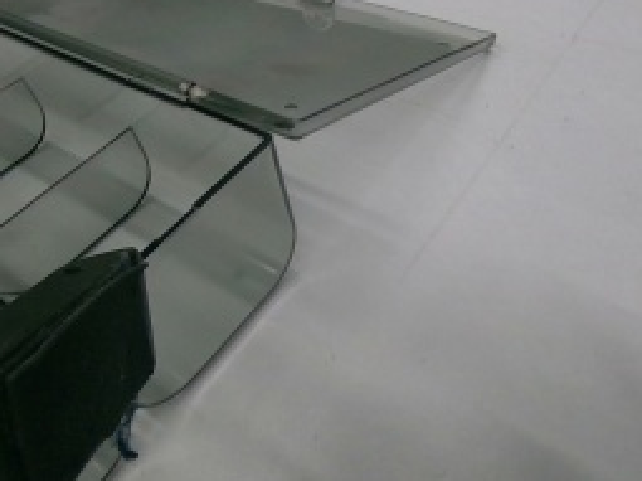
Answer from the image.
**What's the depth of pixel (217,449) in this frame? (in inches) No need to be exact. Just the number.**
5

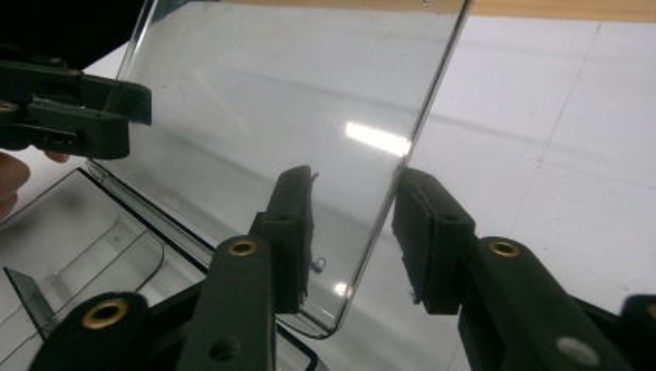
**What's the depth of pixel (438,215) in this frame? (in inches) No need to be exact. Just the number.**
3

